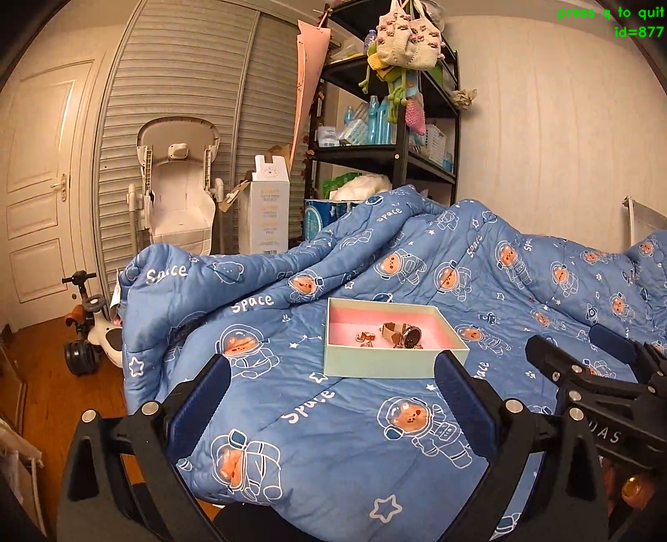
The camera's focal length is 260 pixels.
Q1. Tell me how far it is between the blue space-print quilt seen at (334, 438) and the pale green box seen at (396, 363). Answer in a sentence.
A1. The distance of the blue space-print quilt seen at (334, 438) from the pale green box seen at (396, 363) is about 13.3 centimeters.

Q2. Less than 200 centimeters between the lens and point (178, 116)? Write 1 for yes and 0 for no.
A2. 1

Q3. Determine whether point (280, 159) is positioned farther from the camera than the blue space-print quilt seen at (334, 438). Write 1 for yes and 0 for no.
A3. 1

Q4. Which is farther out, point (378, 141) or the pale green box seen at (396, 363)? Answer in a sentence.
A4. In this photo, of point (378, 141) and the pale green box seen at (396, 363), the more distant one is point (378, 141).

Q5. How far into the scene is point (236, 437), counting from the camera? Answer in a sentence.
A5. From the viewpoint of this photo, point (236, 437) is 20.9 centimeters away.

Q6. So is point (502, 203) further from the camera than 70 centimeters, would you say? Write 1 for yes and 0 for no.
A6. 1

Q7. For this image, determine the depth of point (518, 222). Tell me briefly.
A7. Along the camera's viewing axis, point (518, 222) is 118.0 centimeters out.

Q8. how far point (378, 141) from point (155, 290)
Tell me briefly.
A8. The 3D distance between point (378, 141) and point (155, 290) comes to 92.7 centimeters.

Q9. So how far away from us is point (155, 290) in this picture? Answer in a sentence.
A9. Relative to the camera, point (155, 290) sits at a depth of 31.0 centimeters.

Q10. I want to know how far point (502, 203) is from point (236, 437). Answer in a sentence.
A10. The actual distance between point (502, 203) and point (236, 437) is close to 161.9 centimeters.

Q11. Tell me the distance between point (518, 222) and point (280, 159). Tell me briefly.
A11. From point (518, 222) to point (280, 159) it is 133.5 centimeters.

